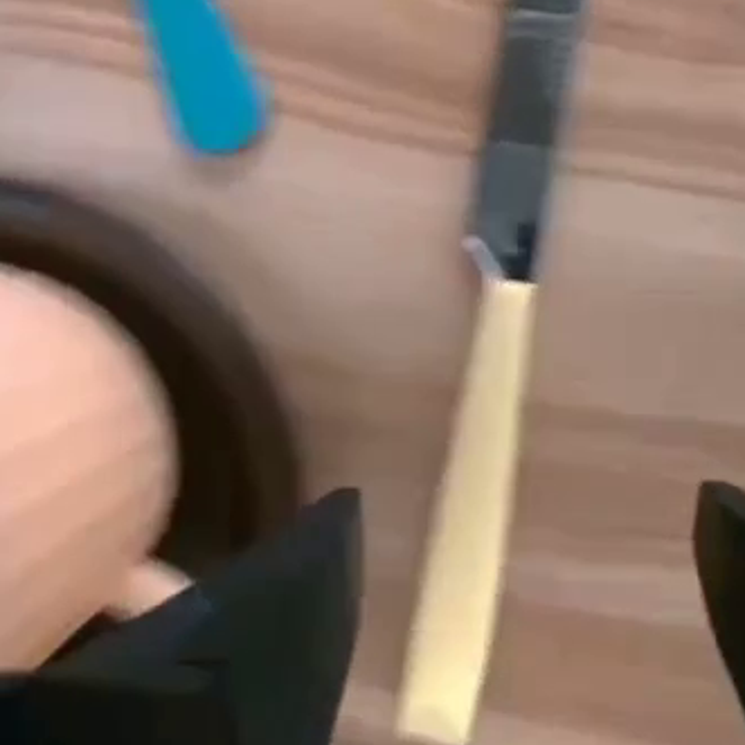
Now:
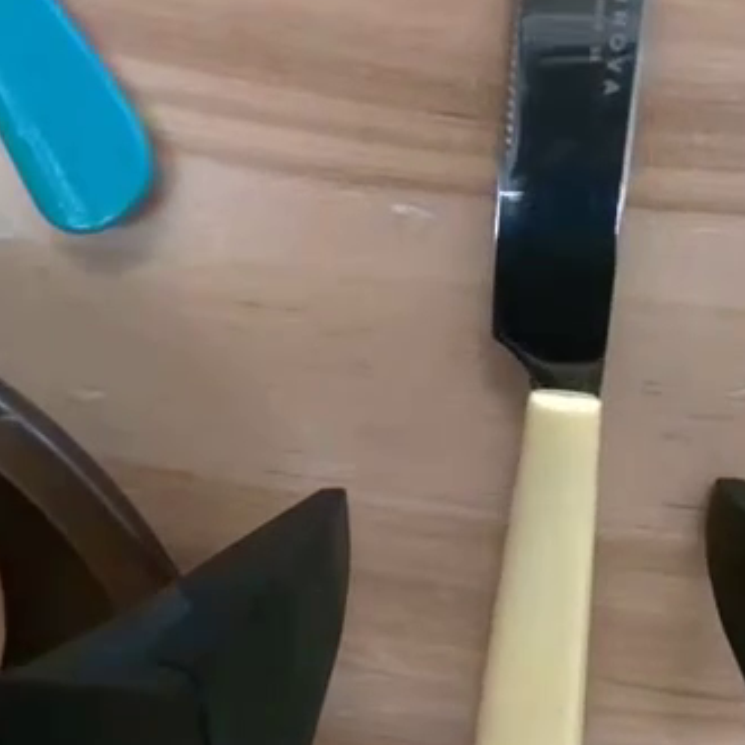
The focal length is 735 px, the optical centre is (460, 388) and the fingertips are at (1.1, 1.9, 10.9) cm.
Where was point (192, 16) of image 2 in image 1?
[298, 28]
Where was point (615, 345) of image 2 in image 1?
[545, 256]
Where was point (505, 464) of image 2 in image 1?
[460, 338]
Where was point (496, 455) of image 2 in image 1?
[455, 334]
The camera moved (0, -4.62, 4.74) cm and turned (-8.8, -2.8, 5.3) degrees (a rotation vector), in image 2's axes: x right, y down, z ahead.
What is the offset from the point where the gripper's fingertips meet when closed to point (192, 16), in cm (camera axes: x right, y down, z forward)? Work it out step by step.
In image 1: (298, 28)
Lens distortion: small
With the camera's turn undone = (298, 28) rotated by (8.8, 2.8, -5.3) degrees = (282, -102)
Shift in y = -102 − 16 = -118 px
Pixels from centre = -102 − 388 = -490 px
Depth = (focal length × move down − pixels from centre × move ahead) ÷ shift = (735 × (-4.62) − (-490) × 4.74) ÷ (-118) = (-3395.7 − (-2322.6)) ÷ (-118) = -1073.1 ÷ (-118) = 9.1 cm
Right of the camera = (x − centre x) × depth ÷ focal length = (192 − 460) × 9.1 ÷ 735 = -3.3 cm
Down from the camera = (y − centre y) × depth ÷ focal length = (16 − 388) × 9.1 ÷ 735 = -4.6 cm
Offset = (right, down, depth) − fingertips = (-3.3, -4.6, 9.1) − (1.1, 1.9, 10.9) = (-4.4, -6.5, -1.8) cm
Between the fingers? no
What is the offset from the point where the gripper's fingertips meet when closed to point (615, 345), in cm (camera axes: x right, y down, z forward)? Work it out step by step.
In image 1: (545, 256)
Lens distortion: small
With the camera's turn undone = (545, 256) rotated by (8.8, 2.8, -5.3) degrees = (567, 124)
Shift in y = 124 − 345 = -221 px
Pixels from centre = 124 − 388 = -264 px
Depth = (focal length × move down − pixels from centre × move ahead) ÷ shift = (735 × (-4.62) − (-264) × 4.74) ÷ (-221) = (-3395.7 − (-1251.36)) ÷ (-221) = -2144.34 ÷ (-221) = 9.7 cm
Right of the camera = (x − centre x) × depth ÷ focal length = (615 − 460) × 9.7 ÷ 735 = 2.0 cm
Down from the camera = (y − centre y) × depth ÷ focal length = (345 − 388) × 9.7 ÷ 735 = -0.6 cm
Offset = (right, down, depth) − fingertips = (2.0, -0.6, 9.7) − (1.1, 1.9, 10.9) = (0.9, -2.5, -1.2) cm
Between the fingers? no
